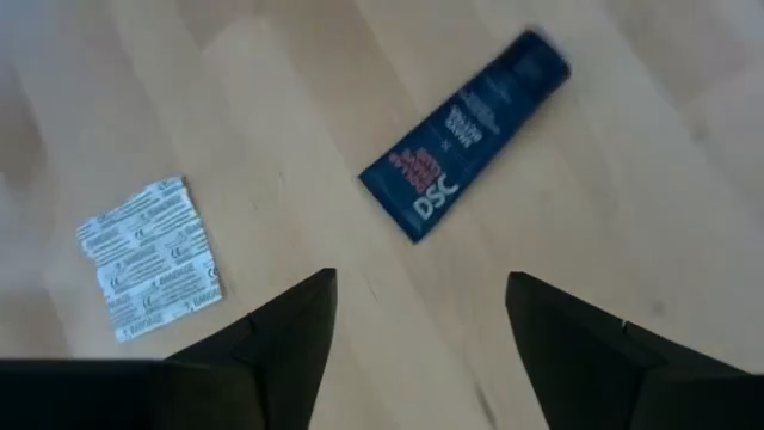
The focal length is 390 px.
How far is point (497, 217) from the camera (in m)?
0.185
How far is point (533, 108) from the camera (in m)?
0.164
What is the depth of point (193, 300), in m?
0.232
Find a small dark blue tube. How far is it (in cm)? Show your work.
Location: (418, 178)
Endpoints: (387, 209), (562, 58)
Span in the image = √((562 − 387)² + (209 − 58)²) = 231 px
Physical span ≈ 10.1 cm
Distance from the camera = focal length × physical span / span in the image = 390 × 10.1 / 231 = 17.1 cm
